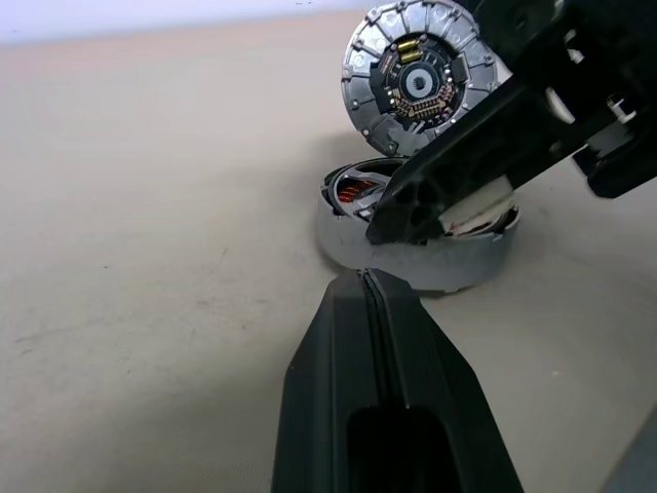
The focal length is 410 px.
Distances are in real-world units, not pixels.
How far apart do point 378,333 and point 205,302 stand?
0.390 ft

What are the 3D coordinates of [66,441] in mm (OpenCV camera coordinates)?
(-82, 60, 124)

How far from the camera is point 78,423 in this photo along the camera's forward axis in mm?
128

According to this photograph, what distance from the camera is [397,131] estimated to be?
0.195 meters

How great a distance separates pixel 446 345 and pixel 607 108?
0.103 meters

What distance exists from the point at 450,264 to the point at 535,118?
0.215 ft

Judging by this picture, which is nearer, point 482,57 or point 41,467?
point 41,467

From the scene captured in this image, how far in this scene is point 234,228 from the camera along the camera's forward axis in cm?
21.1

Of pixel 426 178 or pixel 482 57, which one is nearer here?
pixel 426 178

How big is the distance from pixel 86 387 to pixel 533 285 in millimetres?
186

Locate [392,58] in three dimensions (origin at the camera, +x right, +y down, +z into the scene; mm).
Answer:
(29, -87, 182)

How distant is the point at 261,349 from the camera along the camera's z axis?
0.501 feet

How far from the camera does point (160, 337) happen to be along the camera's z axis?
0.512 ft

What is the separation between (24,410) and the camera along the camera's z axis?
131mm

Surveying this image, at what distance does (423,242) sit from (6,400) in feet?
0.519

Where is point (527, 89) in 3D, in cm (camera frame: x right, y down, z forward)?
(5.9, -4.8, 12.0)

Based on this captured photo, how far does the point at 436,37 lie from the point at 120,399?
7.46 inches

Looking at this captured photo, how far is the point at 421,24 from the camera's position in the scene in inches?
6.85

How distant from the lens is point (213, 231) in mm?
208

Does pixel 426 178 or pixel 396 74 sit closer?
pixel 426 178

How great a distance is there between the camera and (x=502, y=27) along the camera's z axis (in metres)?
0.118
